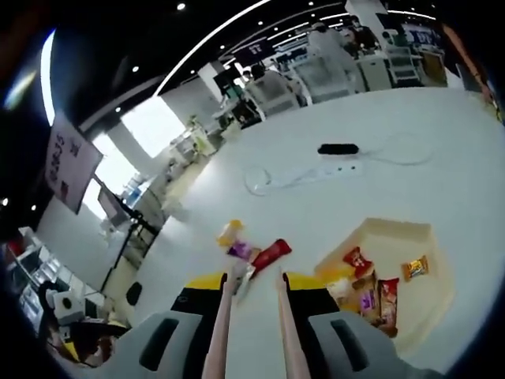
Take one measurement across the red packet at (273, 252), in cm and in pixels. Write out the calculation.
Actual size ~ 7.1 cm
Opposite edges: (254, 266), (286, 244)
Apparent size = sqrt((286 - 254)**2 + (266 - 244)**2) = 39 px
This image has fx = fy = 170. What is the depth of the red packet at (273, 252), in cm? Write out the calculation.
Depth = focal length * actual size / apparent size = 170 * 7.1 / 39 = 30.9 cm
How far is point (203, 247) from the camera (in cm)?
42.4
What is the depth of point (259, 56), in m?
1.933
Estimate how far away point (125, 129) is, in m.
3.345
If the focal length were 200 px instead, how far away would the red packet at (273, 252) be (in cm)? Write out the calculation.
Depth = focal length * actual size / apparent size = 200 * 7.1 / 39 = 36.4 cm
